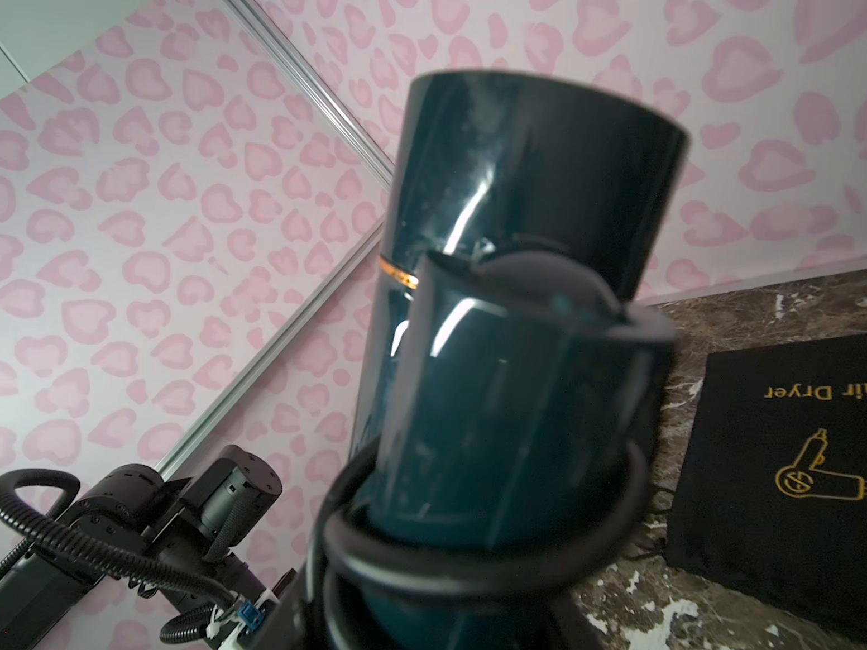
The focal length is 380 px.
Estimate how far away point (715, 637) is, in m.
0.299
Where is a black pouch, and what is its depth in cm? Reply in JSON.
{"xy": [817, 510], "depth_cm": 30.1}
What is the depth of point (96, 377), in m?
0.617
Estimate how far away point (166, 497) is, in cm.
36.2
